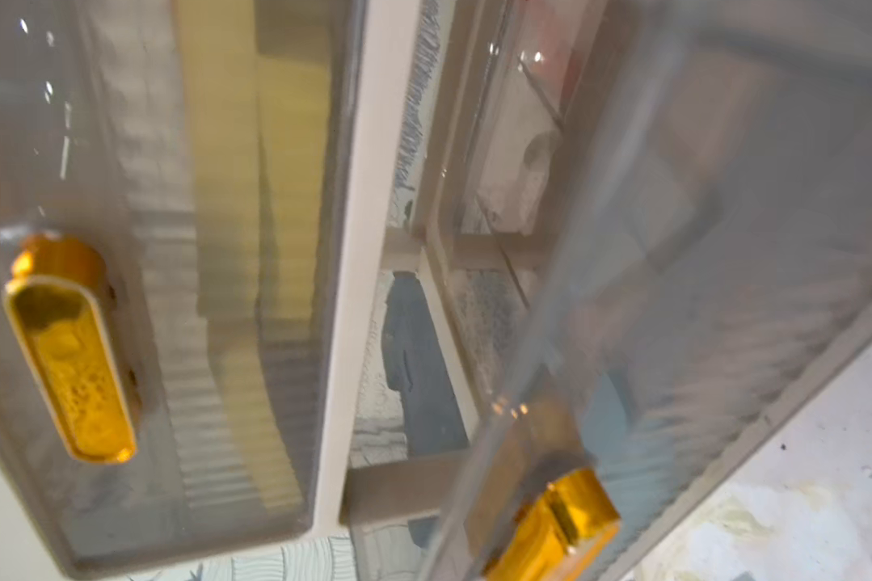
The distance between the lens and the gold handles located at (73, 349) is 107 millimeters.
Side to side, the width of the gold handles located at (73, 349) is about 18 millimeters.
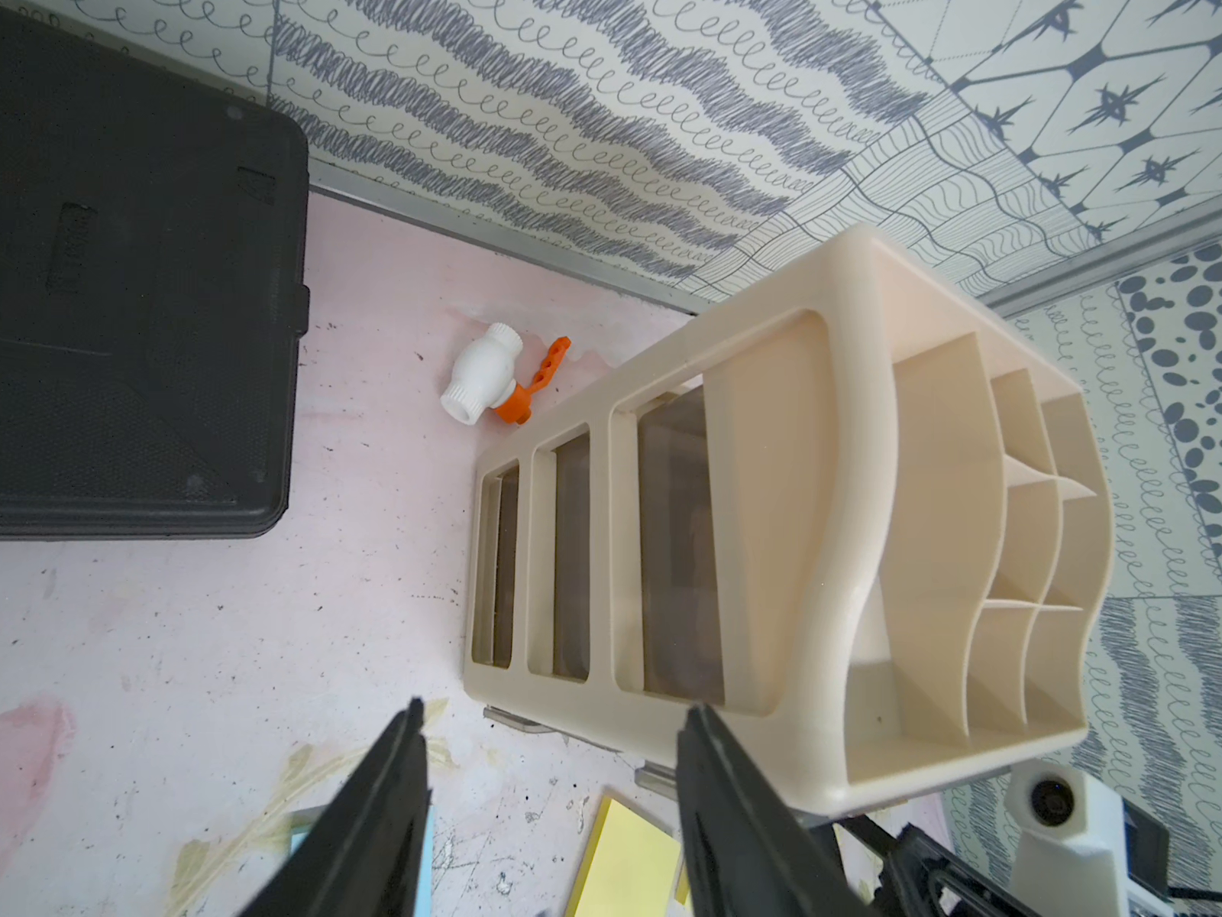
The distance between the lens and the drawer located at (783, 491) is 165 millimeters.
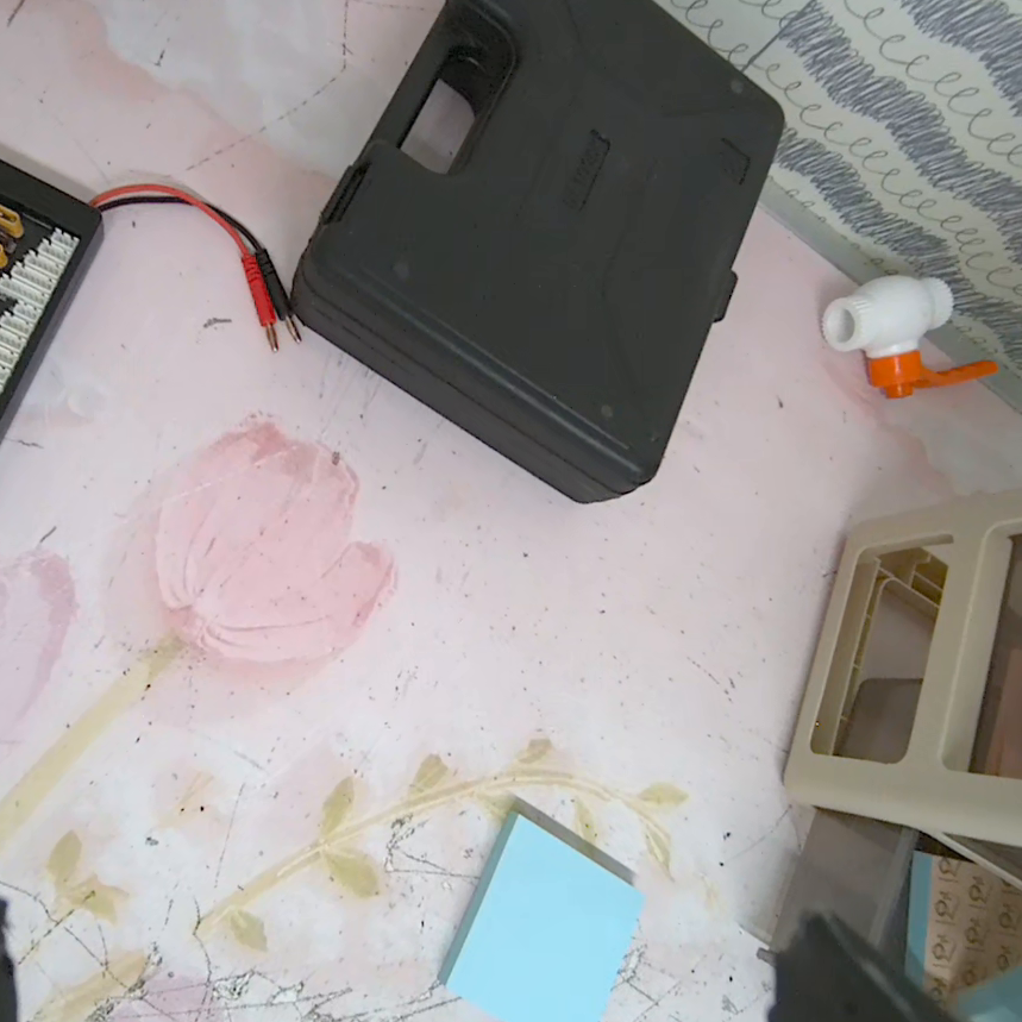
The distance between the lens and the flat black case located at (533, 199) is 370 millimeters.
